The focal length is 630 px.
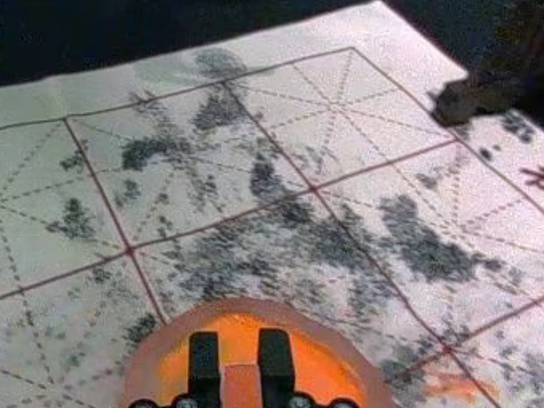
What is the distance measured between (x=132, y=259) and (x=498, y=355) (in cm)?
15.6

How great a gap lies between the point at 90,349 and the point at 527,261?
7.84 inches

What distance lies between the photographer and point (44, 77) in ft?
1.170

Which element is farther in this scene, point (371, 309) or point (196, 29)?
point (196, 29)

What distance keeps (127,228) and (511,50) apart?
22.5 cm

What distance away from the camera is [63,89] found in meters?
0.352

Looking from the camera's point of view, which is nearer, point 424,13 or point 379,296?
point 379,296

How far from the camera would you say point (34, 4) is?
1.341ft

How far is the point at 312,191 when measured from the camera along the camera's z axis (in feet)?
1.054

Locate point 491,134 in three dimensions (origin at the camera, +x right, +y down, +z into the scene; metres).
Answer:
(0.124, -0.040, 0.368)

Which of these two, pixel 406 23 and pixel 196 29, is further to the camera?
pixel 406 23

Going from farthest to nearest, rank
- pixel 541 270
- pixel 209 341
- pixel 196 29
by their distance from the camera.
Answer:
pixel 196 29 → pixel 541 270 → pixel 209 341

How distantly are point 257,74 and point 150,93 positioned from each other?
69mm

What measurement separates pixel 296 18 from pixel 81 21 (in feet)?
0.482

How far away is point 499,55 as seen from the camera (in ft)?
1.147

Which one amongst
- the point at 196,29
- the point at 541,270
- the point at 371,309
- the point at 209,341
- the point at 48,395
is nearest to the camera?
the point at 209,341

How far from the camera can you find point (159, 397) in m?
0.224

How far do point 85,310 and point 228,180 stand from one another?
0.324 feet

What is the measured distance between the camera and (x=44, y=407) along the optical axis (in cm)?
23.0

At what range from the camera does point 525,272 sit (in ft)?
0.985

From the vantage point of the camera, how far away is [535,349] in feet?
0.892

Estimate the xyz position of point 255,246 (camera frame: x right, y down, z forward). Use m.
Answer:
(-0.008, 0.019, 0.294)

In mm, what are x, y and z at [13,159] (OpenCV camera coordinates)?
(-131, -22, 309)
